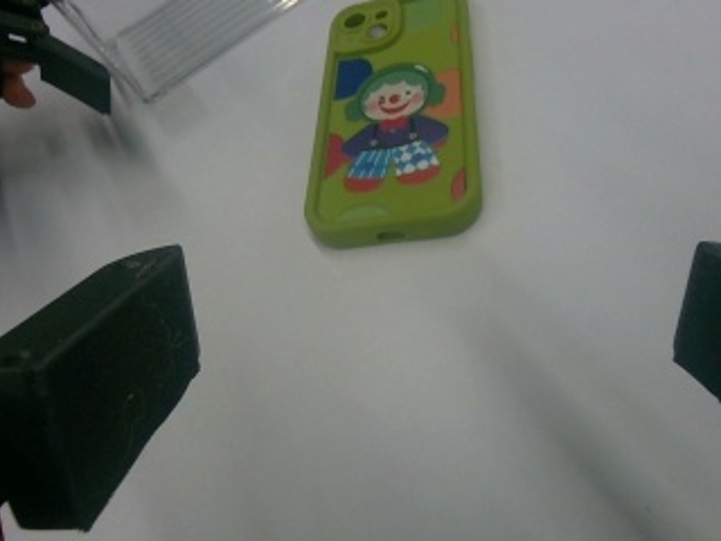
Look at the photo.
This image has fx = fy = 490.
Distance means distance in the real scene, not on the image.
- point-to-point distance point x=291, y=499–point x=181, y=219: 15.1 cm
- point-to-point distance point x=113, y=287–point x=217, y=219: 18.1 cm
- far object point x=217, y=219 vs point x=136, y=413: point x=217, y=219
